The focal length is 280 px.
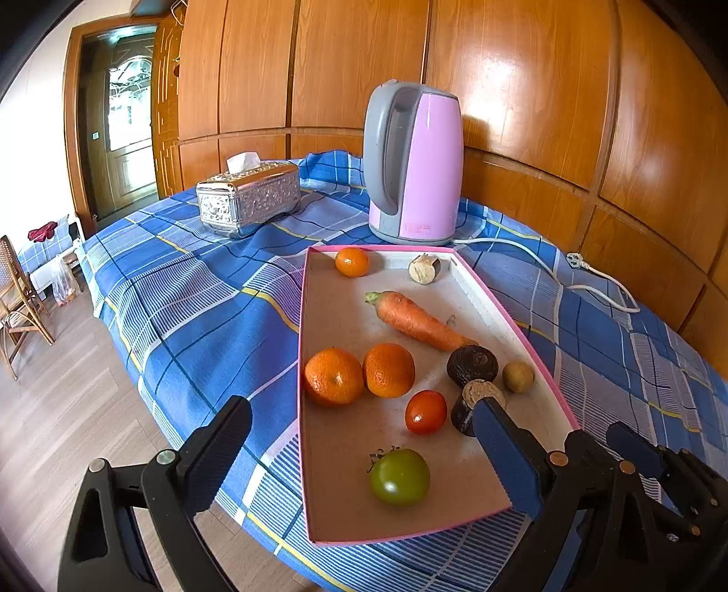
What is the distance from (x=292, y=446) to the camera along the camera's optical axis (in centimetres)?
16.3

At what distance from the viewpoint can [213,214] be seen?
15.75 inches

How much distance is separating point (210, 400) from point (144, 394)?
10.8cm

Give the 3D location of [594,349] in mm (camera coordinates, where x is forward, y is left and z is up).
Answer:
(268, -301, -41)

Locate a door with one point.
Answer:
(122, 136)

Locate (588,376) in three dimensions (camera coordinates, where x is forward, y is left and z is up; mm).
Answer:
(227, -249, -65)

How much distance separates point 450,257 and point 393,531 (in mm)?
306

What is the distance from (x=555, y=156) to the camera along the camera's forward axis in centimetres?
37.0

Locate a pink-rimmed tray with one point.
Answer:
(305,345)

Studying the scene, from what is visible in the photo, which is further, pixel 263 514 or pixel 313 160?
pixel 313 160

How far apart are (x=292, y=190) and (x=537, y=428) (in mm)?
513

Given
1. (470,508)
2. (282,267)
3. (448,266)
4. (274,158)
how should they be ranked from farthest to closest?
(274,158) > (448,266) > (282,267) > (470,508)

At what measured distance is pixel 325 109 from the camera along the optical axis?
1.826ft

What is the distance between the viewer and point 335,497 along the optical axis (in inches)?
5.44

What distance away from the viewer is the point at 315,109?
22.30 inches

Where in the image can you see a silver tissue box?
(248, 197)

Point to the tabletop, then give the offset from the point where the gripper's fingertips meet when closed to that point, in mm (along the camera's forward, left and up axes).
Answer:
(196, 313), offset (127, 173, 39)

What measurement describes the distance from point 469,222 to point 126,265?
0.640 metres

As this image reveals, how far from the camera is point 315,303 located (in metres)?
0.273

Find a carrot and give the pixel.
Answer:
[417,321]

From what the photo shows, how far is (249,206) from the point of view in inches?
15.57

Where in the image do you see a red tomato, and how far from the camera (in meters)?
[425,411], 0.166 meters

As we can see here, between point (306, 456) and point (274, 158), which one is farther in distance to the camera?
point (274, 158)
